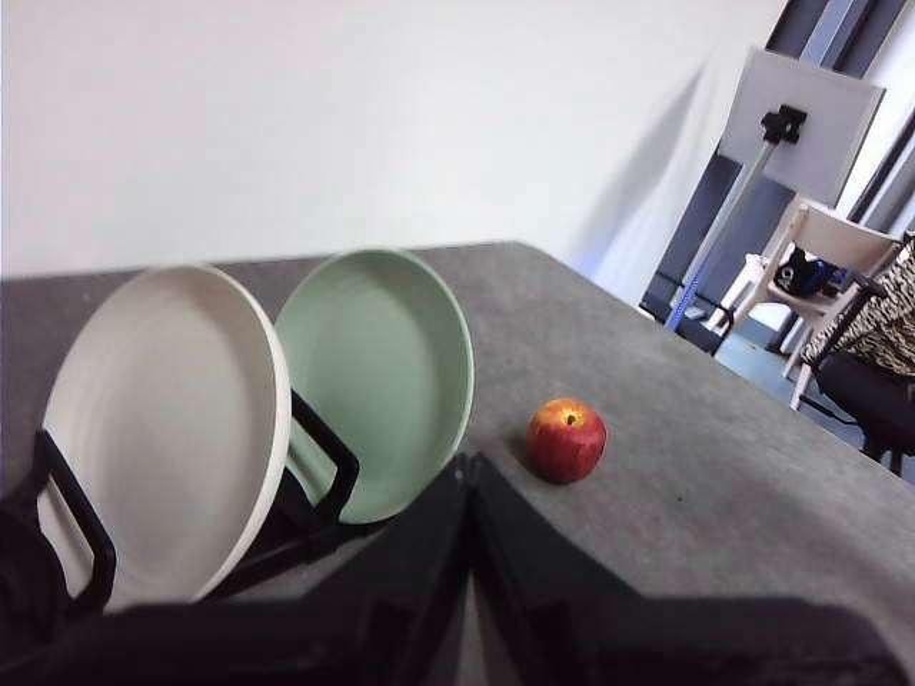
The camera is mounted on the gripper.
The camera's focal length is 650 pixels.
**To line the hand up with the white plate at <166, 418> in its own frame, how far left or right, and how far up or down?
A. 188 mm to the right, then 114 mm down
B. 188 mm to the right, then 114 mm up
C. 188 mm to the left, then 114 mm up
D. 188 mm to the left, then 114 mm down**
D

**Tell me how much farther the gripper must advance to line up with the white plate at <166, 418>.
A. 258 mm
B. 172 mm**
A

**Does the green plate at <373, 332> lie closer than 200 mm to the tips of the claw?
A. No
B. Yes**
A

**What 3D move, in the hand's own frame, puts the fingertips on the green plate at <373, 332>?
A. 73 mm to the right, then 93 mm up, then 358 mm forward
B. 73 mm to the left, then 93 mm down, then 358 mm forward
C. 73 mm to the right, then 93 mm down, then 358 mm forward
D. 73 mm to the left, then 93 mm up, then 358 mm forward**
B

